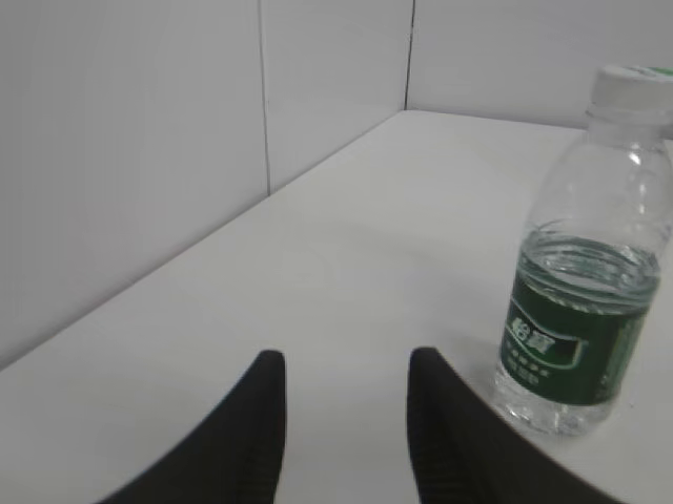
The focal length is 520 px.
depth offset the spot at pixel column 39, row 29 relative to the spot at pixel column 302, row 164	-312 millimeters
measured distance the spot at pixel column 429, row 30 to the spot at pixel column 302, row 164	396 millimeters
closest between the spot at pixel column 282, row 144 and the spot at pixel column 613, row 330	the spot at pixel column 613, row 330
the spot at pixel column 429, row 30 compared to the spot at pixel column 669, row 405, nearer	the spot at pixel column 669, row 405
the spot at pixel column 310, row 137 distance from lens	596 millimeters
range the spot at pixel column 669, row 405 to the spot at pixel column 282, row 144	398 millimeters
